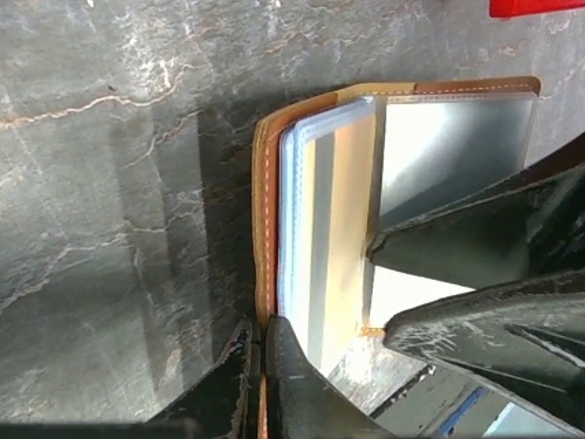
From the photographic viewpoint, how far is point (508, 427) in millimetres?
467

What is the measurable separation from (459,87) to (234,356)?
0.14 m

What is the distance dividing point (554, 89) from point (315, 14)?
0.26 m

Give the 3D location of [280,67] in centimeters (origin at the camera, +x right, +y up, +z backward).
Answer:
(-0.4, 4.4, -16.1)

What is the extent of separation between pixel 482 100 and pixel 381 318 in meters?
0.09

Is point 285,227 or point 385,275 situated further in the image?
point 385,275

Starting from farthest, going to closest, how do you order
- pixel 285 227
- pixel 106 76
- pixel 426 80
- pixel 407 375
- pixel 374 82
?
pixel 407 375
pixel 426 80
pixel 374 82
pixel 285 227
pixel 106 76

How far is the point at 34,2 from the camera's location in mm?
105

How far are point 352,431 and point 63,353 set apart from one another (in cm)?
11.0

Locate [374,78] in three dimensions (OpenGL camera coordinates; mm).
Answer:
(30, 51, -200)

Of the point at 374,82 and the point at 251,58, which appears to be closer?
the point at 251,58

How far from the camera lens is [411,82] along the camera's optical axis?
0.660 feet

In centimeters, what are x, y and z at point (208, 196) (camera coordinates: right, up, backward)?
(-2.3, 0.6, -15.0)

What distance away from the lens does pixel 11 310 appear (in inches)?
4.42

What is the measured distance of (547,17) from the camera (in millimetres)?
322

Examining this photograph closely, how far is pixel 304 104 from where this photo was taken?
0.15 metres

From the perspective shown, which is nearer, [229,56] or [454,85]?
[229,56]

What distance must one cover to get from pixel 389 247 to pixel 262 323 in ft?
0.23

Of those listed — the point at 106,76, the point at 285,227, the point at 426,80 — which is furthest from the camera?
the point at 426,80

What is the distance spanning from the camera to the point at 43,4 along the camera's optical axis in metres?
0.11

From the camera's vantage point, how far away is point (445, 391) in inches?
13.14

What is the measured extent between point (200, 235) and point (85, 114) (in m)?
0.05

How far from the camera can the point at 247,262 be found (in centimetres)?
16.8
